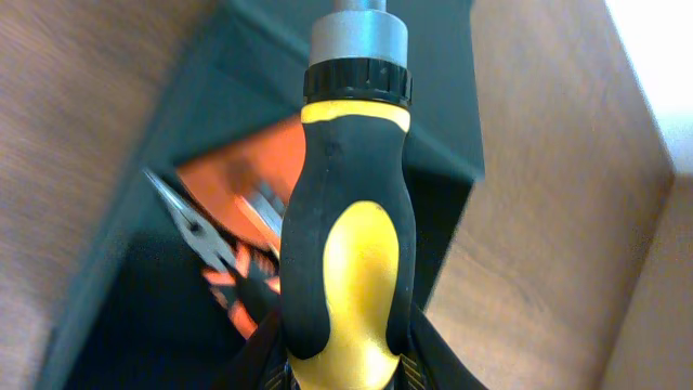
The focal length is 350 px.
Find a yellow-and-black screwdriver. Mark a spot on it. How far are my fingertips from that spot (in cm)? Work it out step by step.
Where the fingertips would meet: pixel (343, 320), depth ≈ 9.5 cm
Yellow-and-black screwdriver: pixel (348, 229), depth ≈ 7.4 cm
Ahead = object depth - fingertip depth = 7.4 - 9.5 = -2.1 cm
Right of the fingertips ≈ 0.1 cm
Down from the fingertips ≈ -2.7 cm
Straight-line distance = sqrt(ahead^2 + right^2 + down^2) = sqrt((-2.1)^2 + 0.1^2 + (-2.7)^2) = 3.4 cm
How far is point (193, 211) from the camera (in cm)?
21.5
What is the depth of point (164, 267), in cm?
21.8
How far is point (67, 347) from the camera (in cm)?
19.7
